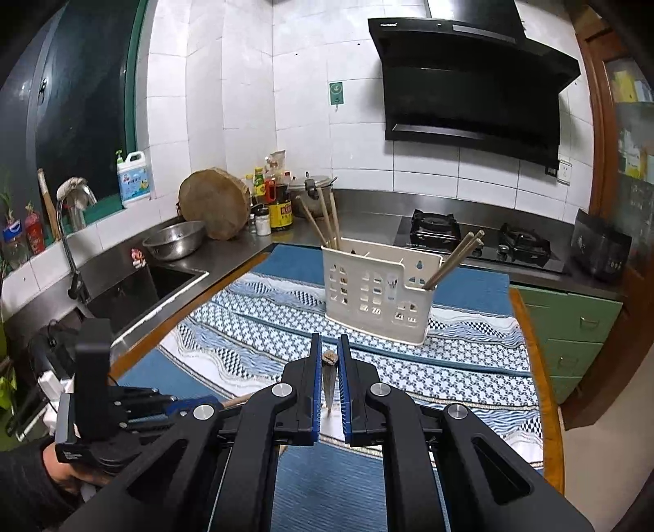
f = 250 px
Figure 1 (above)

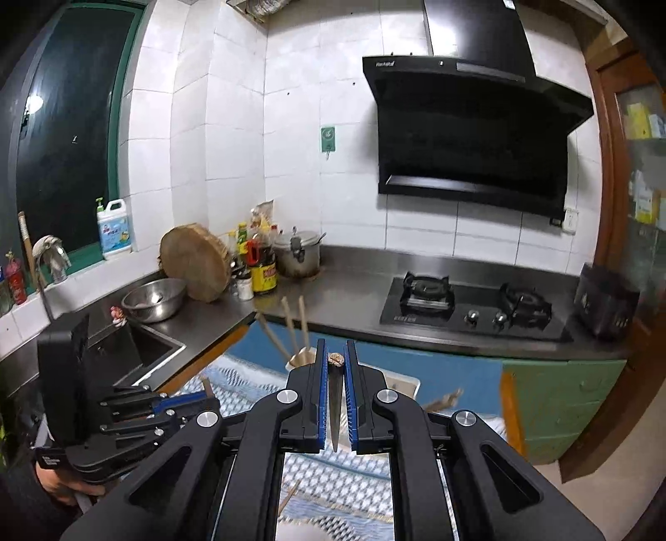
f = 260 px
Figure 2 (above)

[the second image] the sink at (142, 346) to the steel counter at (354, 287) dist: 854 millimeters
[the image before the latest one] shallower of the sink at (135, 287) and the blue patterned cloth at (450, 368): The blue patterned cloth
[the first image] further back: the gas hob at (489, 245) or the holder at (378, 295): The gas hob
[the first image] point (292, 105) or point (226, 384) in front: Point (226, 384)
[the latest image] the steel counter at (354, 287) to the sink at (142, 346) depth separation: 438 millimeters
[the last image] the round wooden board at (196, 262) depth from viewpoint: 876 millimeters
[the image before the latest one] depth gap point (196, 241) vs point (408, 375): 524 millimeters
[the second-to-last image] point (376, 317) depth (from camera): 413 millimeters
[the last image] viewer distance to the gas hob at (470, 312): 781 millimeters
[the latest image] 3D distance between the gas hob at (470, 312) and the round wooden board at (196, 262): 1010 millimeters
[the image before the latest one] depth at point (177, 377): 348 millimeters
